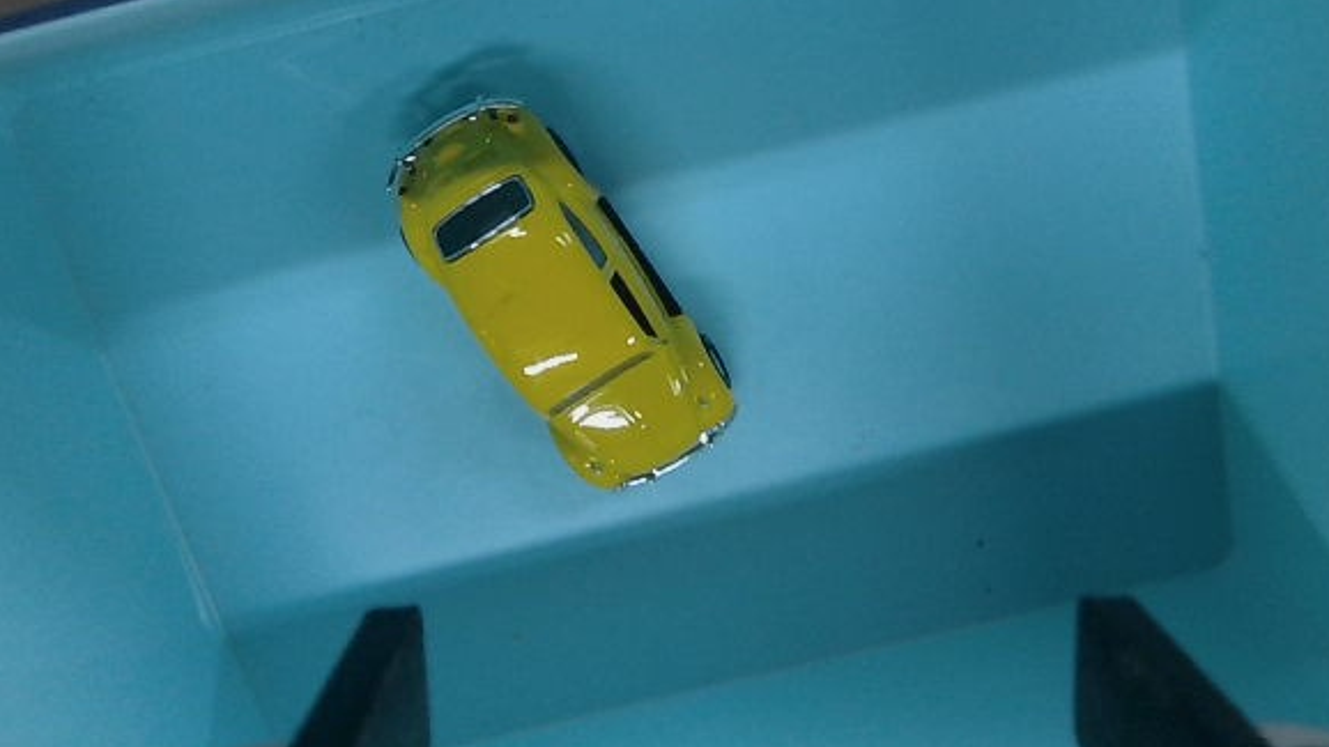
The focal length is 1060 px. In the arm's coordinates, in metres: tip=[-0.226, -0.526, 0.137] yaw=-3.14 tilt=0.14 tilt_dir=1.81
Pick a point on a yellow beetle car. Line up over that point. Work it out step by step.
Yellow beetle car: at (534, 256)
Going straight down, the gripper lands at: (700, 377)
Error right in the picture ≈ -0.039 m
Error up in the picture ≈ 0.037 m
Picture right, in the arm's axes = (cos(yaw), sin(yaw)) = (cos(-3.14), sin(-3.14)) = (-1.000, -0.002)
Picture up, in the arm's axes = (-sin(yaw), cos(yaw)) = (0.002, -1.000)
Move = error right × picture right + error up × picture up = -0.039 × (-1.000, -0.002) + 0.037 × (0.002, -1.000) = (0.039, -0.037) m
New position = tip + move = (-0.226, -0.526) + (0.039, -0.037) = (-0.187, -0.563) m
Length of the move = √(0.039² + (-0.037)²) = 0.054 m
Already lined up (within 0.02 m)? 0.054 ≥ 0.02, so no
